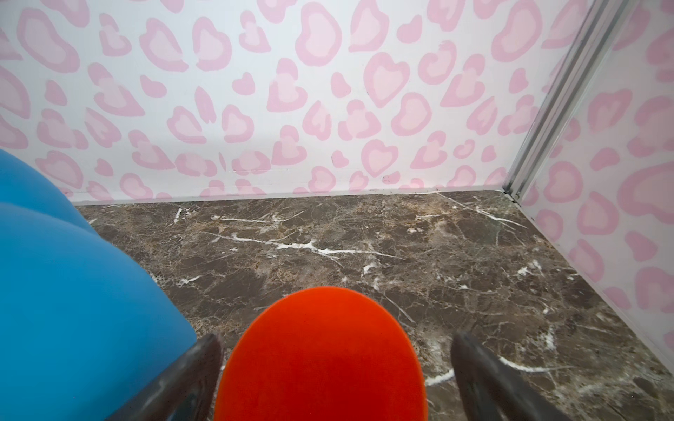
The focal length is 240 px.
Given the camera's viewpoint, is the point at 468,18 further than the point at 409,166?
No

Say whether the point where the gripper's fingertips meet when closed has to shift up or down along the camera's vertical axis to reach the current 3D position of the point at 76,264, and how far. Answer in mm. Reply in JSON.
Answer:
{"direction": "up", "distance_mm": 34}

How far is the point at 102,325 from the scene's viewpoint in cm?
7.9

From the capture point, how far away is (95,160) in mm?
444

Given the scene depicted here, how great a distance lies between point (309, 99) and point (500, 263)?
38.2 cm

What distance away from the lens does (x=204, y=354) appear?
86mm

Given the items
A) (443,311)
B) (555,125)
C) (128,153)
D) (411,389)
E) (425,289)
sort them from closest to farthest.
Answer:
(411,389), (443,311), (425,289), (555,125), (128,153)

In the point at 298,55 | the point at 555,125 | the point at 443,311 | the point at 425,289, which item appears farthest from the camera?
the point at 555,125

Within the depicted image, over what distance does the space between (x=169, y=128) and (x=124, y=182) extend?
168 millimetres

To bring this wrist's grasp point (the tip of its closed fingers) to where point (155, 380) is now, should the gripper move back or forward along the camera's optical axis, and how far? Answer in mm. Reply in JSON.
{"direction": "back", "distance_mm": 26}

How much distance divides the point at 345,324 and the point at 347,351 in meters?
0.011

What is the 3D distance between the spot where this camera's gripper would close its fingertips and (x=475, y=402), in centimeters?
5.2

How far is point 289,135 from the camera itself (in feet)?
1.425

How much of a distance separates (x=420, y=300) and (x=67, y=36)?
0.598m

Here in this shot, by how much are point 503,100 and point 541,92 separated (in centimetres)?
6.2

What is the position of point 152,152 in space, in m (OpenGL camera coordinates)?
(-0.341, 0.104, -0.440)

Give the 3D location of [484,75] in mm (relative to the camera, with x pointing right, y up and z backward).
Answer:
(246, 210, -387)

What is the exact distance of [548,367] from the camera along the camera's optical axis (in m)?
0.246

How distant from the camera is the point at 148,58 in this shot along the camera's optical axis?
0.355m

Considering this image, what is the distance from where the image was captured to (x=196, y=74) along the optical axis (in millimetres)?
371

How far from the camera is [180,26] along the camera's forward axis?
33.5 cm

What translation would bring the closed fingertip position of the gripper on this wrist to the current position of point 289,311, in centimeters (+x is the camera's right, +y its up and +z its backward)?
(-2.2, 0.4, -2.4)

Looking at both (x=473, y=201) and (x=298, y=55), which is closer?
(x=298, y=55)

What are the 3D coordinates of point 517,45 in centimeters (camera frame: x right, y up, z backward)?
(28.1, 24.1, -36.4)

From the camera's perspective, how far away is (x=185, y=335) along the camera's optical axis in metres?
0.121

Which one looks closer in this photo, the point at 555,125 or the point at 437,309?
the point at 437,309

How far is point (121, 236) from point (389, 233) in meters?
0.446
